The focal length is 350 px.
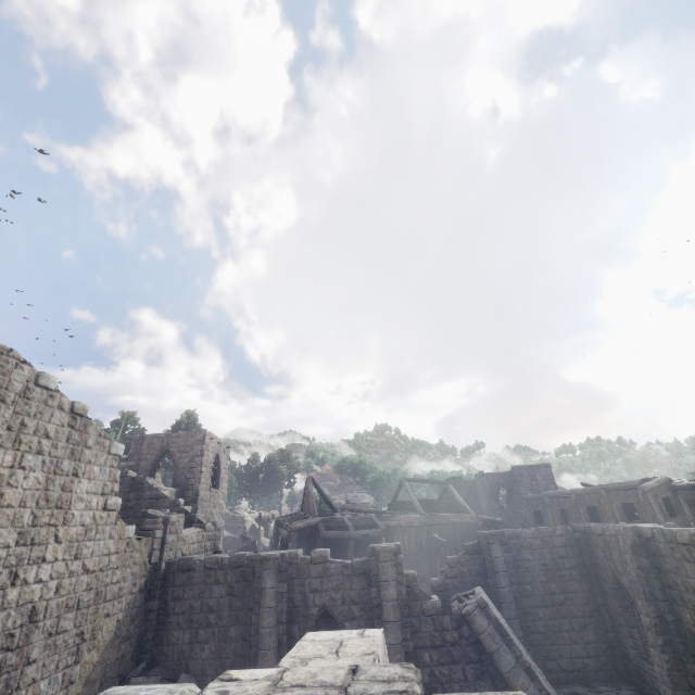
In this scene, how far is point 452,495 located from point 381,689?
117ft

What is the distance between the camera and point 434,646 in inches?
492

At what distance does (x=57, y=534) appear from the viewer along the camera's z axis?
10.5 metres

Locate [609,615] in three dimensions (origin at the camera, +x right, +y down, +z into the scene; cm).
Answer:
(1191, 1216, 1578)

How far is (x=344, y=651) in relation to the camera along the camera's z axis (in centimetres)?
268

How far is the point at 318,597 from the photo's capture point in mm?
13562

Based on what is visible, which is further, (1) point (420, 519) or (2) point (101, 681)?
(1) point (420, 519)

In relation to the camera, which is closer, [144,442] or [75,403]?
[75,403]

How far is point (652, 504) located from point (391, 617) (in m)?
16.1

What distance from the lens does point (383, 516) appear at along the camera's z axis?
28.0m

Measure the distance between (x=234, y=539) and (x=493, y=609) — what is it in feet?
129

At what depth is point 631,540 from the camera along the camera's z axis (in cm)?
1320

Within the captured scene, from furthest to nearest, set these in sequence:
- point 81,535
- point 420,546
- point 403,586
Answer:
1. point 420,546
2. point 403,586
3. point 81,535

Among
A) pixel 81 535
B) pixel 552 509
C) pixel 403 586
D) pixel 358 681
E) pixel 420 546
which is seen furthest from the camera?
pixel 420 546

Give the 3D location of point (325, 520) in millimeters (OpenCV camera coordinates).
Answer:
(-1720, 13380, 26844)

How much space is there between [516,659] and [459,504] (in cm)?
2118

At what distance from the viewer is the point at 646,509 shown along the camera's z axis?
18.9 m

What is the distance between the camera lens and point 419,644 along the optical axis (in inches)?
495

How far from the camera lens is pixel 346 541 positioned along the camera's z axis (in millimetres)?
26562

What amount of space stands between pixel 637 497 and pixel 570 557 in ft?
19.3

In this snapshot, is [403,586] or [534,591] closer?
[403,586]

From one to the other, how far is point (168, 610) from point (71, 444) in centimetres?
806

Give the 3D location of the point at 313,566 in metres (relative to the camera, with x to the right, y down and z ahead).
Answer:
(-1.38, 8.85, 14.05)
